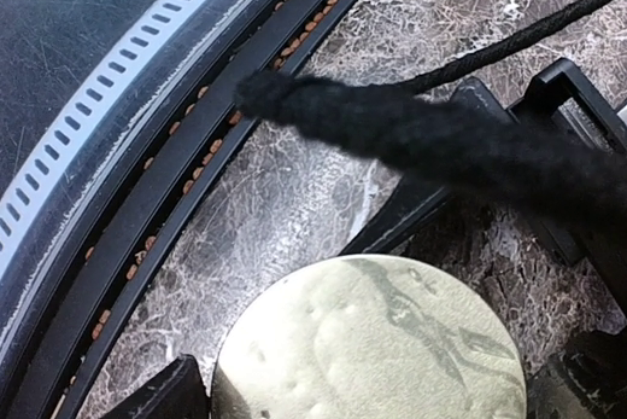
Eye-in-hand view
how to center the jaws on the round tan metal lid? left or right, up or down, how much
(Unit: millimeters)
1 mm to the left, then 6 mm up
